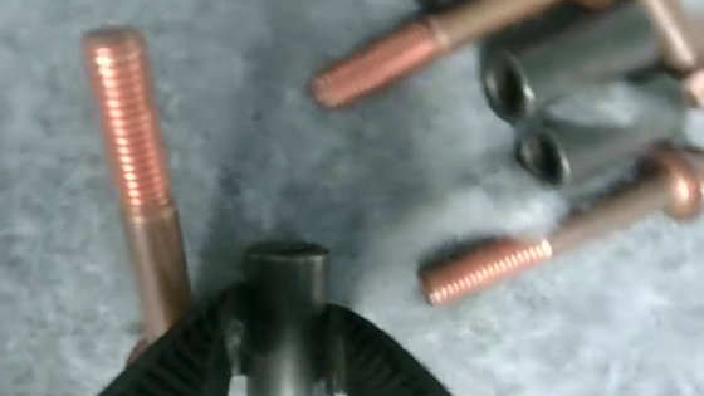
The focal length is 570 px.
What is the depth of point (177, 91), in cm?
12.5
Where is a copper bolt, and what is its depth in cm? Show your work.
Pixel: (116, 52)
Edge pixels: (116, 186), (168, 177)
Apparent size = √((168 − 116)² + (186 − 177)²) = 53 px
True size ≈ 1.0 cm
Distance from the camera = focal length × true size / apparent size = 570 × 1.0 / 53 = 10.8 cm
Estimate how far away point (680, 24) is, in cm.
12.7
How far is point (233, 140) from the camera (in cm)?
12.8
